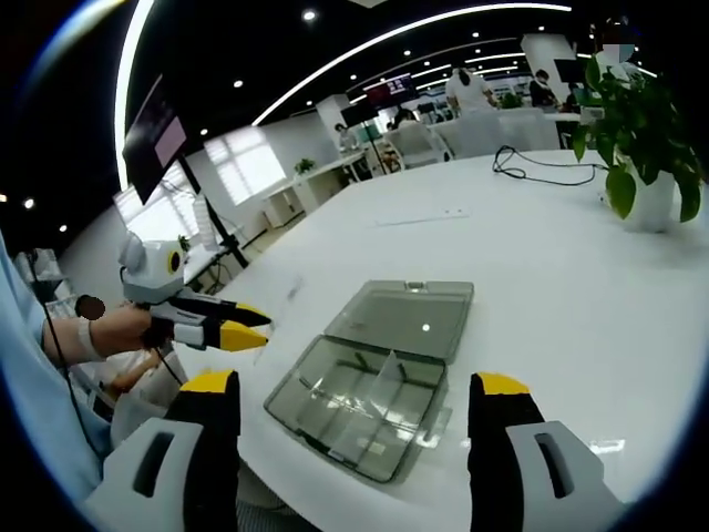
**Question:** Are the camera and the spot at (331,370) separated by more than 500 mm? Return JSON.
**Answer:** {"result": false}

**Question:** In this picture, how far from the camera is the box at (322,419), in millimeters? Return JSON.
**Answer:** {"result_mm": 222}

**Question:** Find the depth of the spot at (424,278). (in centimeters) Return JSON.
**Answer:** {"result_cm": 35.7}

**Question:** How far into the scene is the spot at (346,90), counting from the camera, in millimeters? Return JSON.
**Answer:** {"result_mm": 4562}

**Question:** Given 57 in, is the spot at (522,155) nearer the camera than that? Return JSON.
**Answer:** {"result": true}

